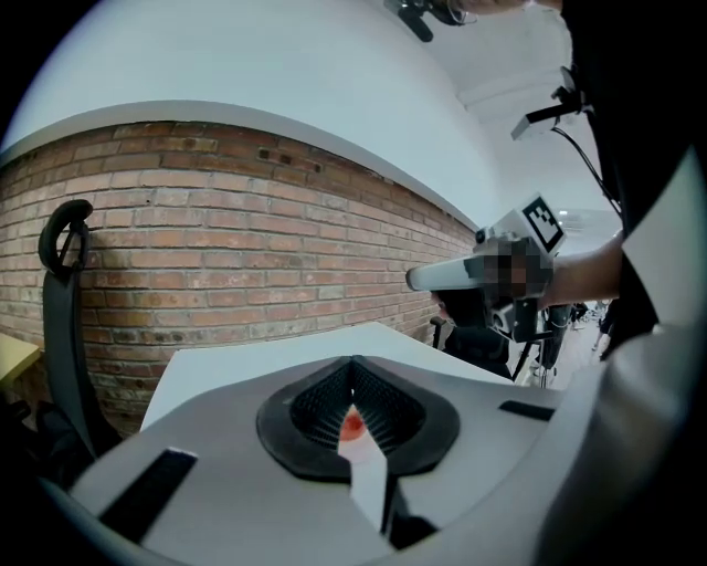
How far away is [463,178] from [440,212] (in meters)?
0.337

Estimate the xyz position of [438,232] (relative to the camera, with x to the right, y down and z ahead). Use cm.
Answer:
(60.1, -33.8, 107.1)

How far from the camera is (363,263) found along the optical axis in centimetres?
72.6

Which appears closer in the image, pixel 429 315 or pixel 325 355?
pixel 325 355

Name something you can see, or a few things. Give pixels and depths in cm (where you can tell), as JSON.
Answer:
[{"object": "apple", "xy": [351, 423]}, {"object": "brick wall", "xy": [243, 254], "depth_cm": 45.6}]

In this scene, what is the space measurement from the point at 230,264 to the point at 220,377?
31.5cm

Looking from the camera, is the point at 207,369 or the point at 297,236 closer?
the point at 207,369

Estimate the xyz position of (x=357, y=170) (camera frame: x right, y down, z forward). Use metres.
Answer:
(0.022, -0.471, 0.638)

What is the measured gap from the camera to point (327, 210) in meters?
0.594

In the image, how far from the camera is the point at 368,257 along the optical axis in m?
0.735

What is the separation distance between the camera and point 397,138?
22.03 inches

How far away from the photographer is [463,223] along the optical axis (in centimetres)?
133.9

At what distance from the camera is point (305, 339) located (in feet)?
1.906

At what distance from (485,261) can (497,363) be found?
57.88 inches

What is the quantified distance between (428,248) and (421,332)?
0.590m

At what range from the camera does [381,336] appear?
655mm

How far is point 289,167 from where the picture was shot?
0.488 m

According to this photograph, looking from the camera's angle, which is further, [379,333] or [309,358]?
[379,333]
